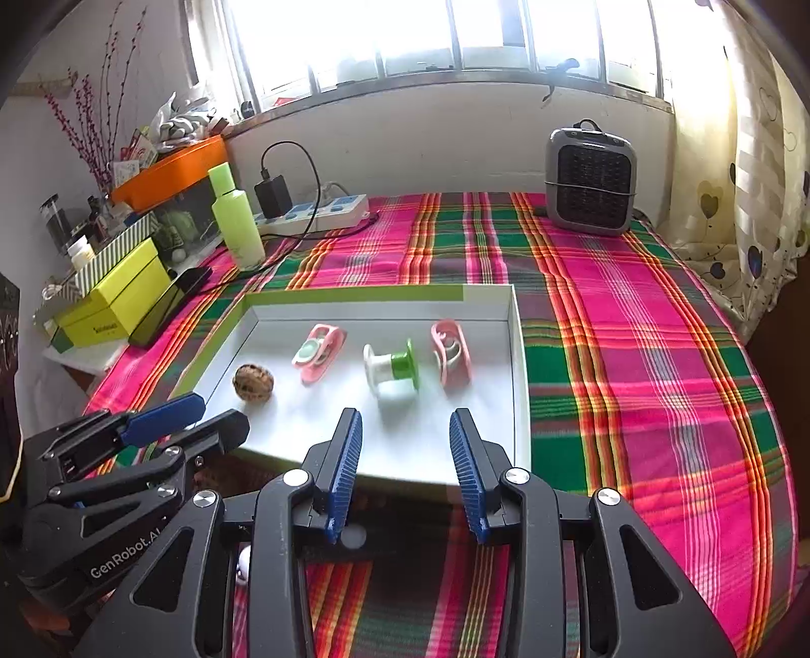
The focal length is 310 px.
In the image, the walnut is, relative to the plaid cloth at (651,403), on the left.
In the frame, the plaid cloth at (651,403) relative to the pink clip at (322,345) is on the right.
